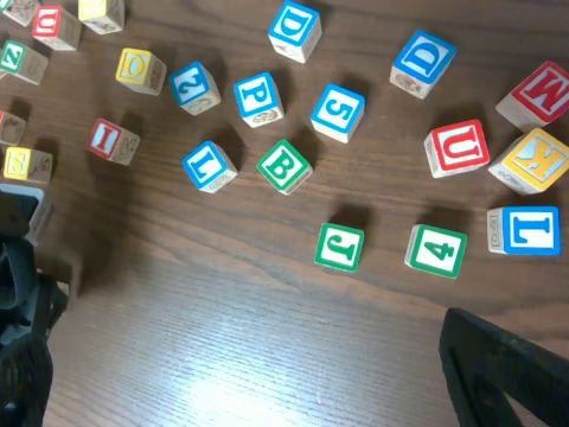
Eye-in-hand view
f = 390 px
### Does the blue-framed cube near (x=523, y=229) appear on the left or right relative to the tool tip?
right

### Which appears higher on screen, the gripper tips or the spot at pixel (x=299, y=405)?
the gripper tips

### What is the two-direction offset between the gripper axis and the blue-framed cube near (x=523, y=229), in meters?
0.183 m to the right / 0.039 m down

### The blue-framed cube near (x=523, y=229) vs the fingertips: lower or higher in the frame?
higher

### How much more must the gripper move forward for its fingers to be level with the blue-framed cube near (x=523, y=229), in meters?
0.144 m

